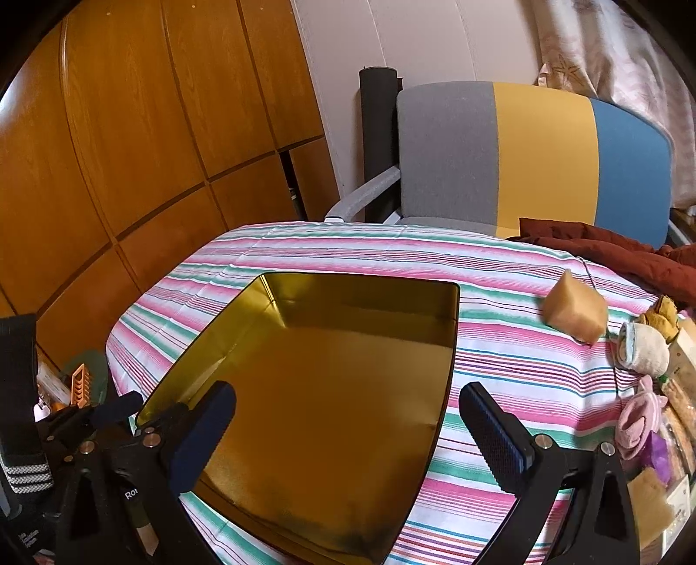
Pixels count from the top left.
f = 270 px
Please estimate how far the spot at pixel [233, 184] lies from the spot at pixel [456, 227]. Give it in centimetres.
80.9 centimetres
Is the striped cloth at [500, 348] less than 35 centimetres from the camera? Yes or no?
yes
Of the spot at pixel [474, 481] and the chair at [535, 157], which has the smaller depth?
The spot at pixel [474, 481].
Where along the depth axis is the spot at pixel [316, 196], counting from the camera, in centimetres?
Around 126.4 centimetres.
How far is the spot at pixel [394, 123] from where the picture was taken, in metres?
Roughly 0.882 metres from the viewpoint.
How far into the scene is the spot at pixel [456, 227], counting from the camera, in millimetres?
836 millimetres or so.
